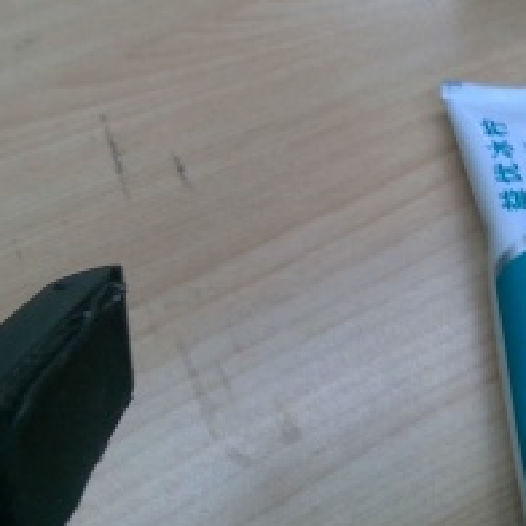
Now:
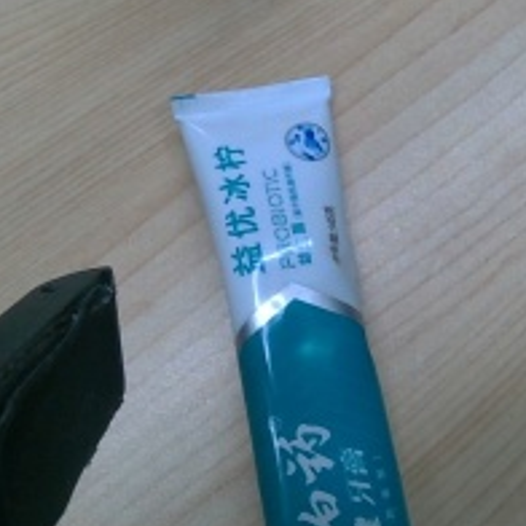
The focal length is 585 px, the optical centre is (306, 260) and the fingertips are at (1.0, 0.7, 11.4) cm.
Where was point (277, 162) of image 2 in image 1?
out of view
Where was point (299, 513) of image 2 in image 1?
out of view
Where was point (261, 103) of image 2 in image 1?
[513, 100]
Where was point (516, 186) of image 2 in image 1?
out of view
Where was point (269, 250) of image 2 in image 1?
out of view
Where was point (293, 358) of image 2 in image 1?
out of view
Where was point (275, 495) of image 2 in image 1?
out of view
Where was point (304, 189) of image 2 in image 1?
out of view
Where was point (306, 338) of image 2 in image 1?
out of view
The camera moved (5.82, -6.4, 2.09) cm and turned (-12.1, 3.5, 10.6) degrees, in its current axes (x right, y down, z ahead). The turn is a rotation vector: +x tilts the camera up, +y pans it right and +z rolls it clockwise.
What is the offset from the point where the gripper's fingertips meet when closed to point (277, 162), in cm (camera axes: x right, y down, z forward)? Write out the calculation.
In image 1: out of view, so can't triangulate
Estimated depth ≈ 15.9 cm
Right of the camera = (x - centre x) × depth / focal length = (277 - 306) × 15.9 / 585 = -0.8 cm
Down from the camera = (y - centre y) × depth / focal length = (162 - 260) × 15.9 / 585 = -2.7 cm
Offset = (right, down, depth) - fingertips = (-0.8, -2.7, 15.9) - (1.0, 0.7, 11.4) = (-1.8, -3.4, 4.5) cm
Is that point where the fingertips would close? no
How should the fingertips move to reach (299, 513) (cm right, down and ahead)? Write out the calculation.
In image 1: out of view, so can't triangulate
Estimated depth ≈ 13.2 cm
Right of the camera = (x - centre x) × depth / focal length = (299 - 306) × 13.2 / 585 = -0.2 cm
Down from the camera = (y - centre y) × depth / focal length = (513 - 260) × 13.2 / 585 = 5.7 cm
Offset = (right, down, depth) - fingertips = (-0.2, 5.7, 13.2) - (1.0, 0.7, 11.4) = (-1.2, 5.0, 1.8) cm
Is that point where the fingertips would close? no
